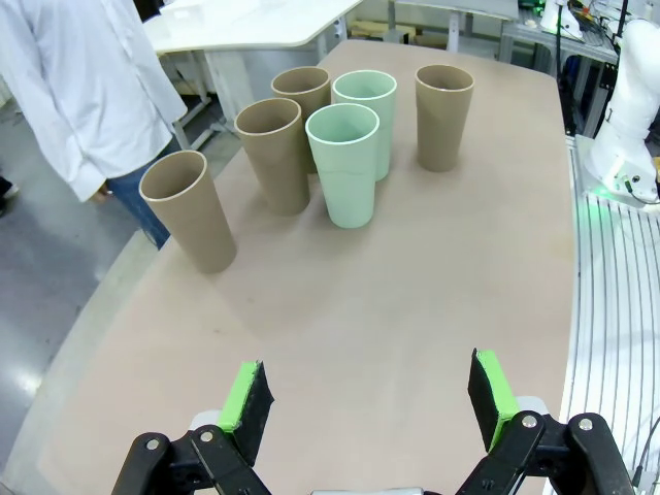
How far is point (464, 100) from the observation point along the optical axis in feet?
1.566

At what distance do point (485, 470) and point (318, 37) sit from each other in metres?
1.330

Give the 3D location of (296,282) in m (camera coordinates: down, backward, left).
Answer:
(0.038, -0.493, 0.045)

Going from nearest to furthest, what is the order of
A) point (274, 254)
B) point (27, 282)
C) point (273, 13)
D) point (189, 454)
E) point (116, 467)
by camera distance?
point (189, 454) → point (116, 467) → point (274, 254) → point (273, 13) → point (27, 282)

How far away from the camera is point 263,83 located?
6.801 feet

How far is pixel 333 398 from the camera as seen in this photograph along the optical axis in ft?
1.297

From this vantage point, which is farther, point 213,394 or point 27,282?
point 27,282

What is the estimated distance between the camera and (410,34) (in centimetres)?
286.4

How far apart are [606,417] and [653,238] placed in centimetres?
45.7

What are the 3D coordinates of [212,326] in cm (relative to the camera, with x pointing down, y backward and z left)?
(9.5, -46.4, 15.2)

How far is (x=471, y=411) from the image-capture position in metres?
0.367

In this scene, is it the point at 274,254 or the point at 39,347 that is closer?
the point at 274,254

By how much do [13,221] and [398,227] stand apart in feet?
9.719

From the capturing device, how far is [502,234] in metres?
0.504

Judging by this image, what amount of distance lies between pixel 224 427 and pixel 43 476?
20.04 inches

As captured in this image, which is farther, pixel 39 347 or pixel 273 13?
pixel 39 347

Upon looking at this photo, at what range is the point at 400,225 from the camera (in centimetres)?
53.2

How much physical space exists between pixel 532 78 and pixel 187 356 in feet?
3.157

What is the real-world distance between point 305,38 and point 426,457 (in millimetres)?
1168

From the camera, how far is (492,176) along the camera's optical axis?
57.7cm

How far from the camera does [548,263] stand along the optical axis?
1.531 feet

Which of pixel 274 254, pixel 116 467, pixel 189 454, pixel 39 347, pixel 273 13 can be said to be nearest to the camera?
pixel 189 454

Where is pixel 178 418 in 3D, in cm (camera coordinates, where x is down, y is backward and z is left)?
(19.6, -39.1, 18.0)
